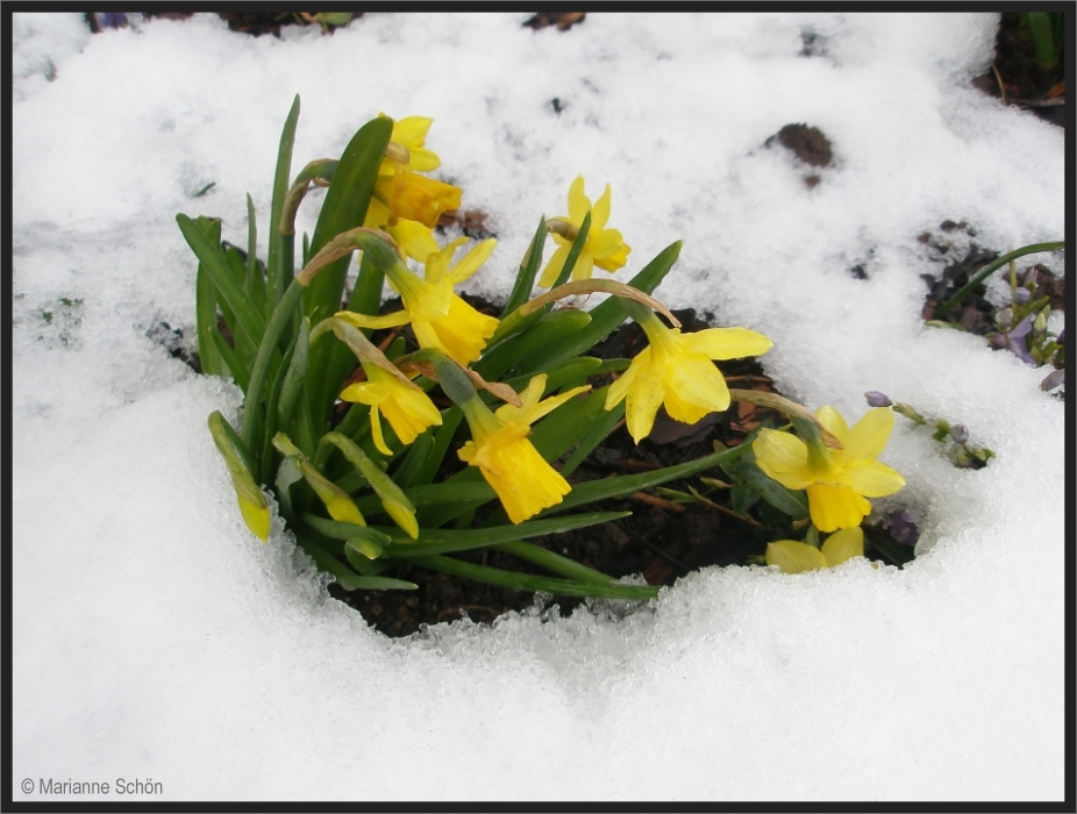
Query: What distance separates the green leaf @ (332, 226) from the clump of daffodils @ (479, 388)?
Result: 0.088 meters
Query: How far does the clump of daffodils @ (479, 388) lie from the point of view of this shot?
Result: 0.440 meters
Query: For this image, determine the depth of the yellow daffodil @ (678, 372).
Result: 0.378 meters
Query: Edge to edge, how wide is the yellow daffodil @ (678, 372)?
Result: 0.060 meters
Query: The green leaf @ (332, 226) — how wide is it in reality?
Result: 0.017 meters
